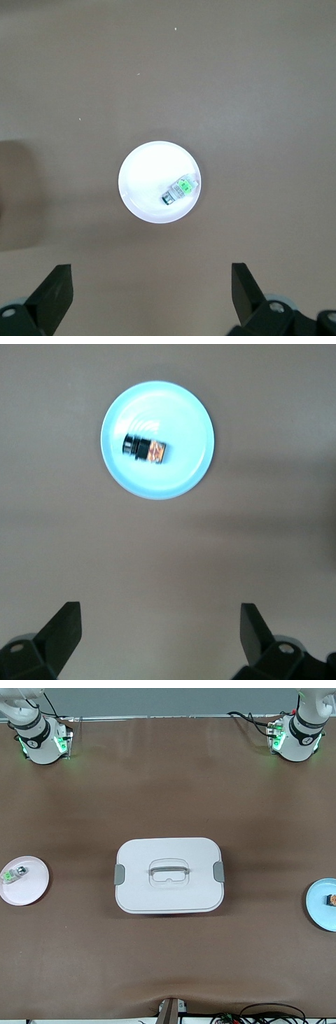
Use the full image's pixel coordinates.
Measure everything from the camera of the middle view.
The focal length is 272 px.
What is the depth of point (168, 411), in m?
0.44
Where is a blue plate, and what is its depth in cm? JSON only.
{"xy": [190, 462], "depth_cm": 45.5}
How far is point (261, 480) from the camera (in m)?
0.47
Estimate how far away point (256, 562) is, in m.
0.51
